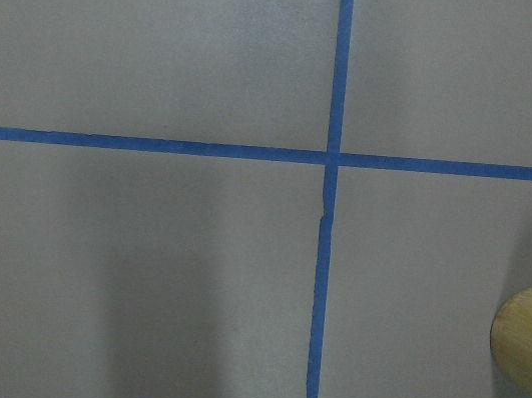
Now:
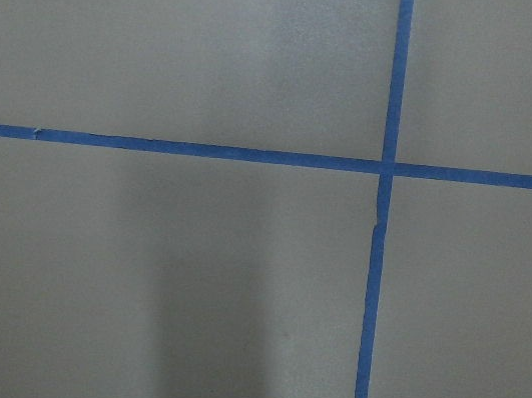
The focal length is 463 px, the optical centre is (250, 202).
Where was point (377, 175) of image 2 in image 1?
[322, 166]
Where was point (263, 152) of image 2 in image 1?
[208, 145]
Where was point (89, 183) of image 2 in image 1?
[27, 181]
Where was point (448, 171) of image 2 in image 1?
[392, 160]
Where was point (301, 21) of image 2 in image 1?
[242, 10]
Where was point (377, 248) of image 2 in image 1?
[324, 239]
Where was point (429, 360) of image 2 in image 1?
[378, 348]
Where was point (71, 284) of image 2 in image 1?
[11, 287]
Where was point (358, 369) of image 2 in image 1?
[308, 360]
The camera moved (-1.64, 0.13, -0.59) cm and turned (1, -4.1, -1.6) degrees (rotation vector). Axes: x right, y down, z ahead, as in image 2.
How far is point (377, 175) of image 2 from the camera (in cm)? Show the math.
Match in image 1: (322, 166)
Lens distortion: small
With the camera's turn undone = (322, 166) rotated by (-1, 4.1, 1.6) degrees = (357, 176)
Parallax in x = 357 - 377 = -20 px
Pixels from centre = 357 - 250 = 107 px
Depth = (focal length · move right - pixels from centre · move ahead) / parallax = (463 · (-1.64) - 107 · (-0.59)) / (-20) = (-759.32 - (-63.13)) / (-20) = -696.19 / (-20) = 34.8 cm
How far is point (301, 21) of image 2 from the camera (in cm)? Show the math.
Match in image 1: (242, 10)
Lens distortion: small
With the camera's turn undone = (242, 10) rotated by (-1, 4.1, 1.6) degrees = (280, 19)
Parallax in x = 280 - 301 = -21 px
Pixels from centre = 280 - 250 = 30 px
Depth = (focal length · move right - pixels from centre · move ahead) / parallax = (463 · (-1.64) - 30 · (-0.59)) / (-21) = (-759.32 - (-17.7)) / (-21) = -741.62 / (-21) = 35.3 cm
